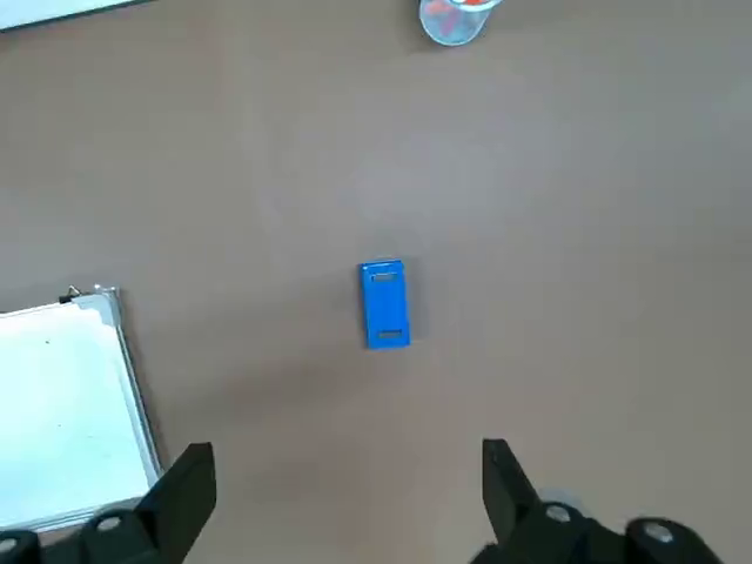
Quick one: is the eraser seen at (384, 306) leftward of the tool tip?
Nope.
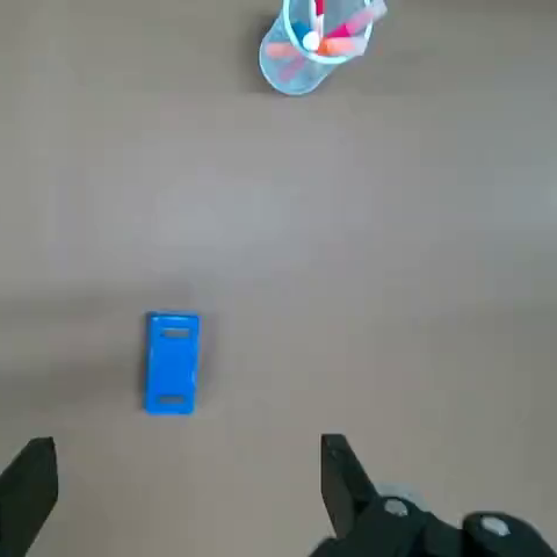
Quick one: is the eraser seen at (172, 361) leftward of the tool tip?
Yep.
